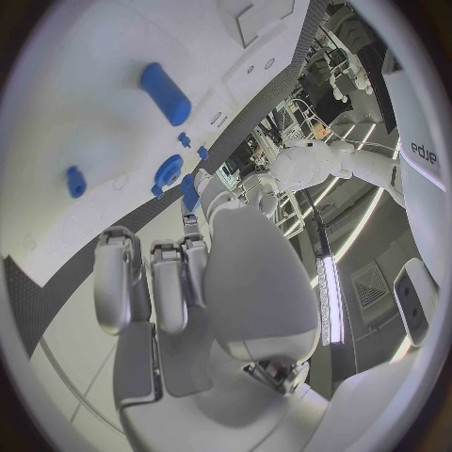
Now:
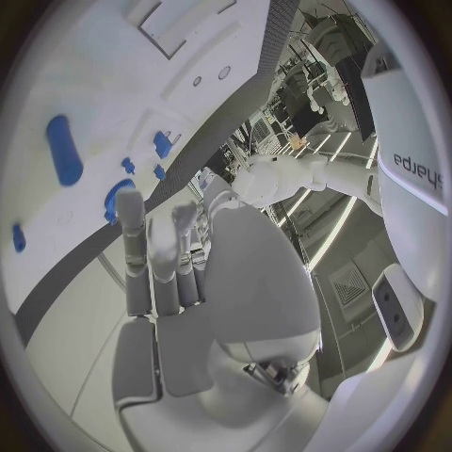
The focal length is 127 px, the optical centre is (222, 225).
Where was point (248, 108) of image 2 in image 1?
[279, 96]
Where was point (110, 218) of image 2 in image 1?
[158, 193]
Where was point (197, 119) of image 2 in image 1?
[241, 104]
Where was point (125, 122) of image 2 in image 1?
[193, 96]
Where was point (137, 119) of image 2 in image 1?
[201, 95]
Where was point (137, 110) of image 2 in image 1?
[204, 87]
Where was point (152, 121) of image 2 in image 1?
[211, 100]
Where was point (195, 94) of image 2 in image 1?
[246, 80]
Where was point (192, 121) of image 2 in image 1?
[237, 106]
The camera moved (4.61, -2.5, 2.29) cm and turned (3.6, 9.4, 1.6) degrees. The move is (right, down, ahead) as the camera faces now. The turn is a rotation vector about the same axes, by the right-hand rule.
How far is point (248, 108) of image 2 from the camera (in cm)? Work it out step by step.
In image 1: (279, 96)
Lens distortion: too large to triangulate
Depth by eye ≈ 40.5 cm
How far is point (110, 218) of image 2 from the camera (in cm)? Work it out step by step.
In image 1: (158, 193)
Lens distortion: too large to triangulate
Depth by eye ≈ 18.5 cm
